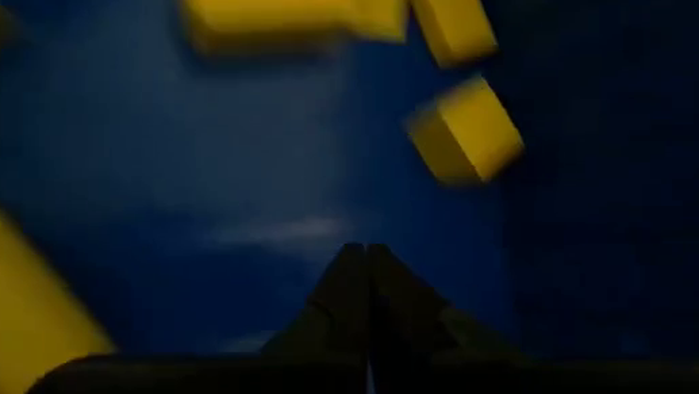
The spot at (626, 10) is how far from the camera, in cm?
15.9 centimeters.

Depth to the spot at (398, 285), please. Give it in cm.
8.2 centimeters.

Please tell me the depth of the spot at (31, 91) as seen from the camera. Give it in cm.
15.2 centimeters.

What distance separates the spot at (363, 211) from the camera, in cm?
20.0 centimeters.

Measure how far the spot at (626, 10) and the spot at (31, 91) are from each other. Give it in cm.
21.7 centimeters.

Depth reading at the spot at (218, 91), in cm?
17.9 centimeters.

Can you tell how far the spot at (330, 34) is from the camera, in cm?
18.9 centimeters.

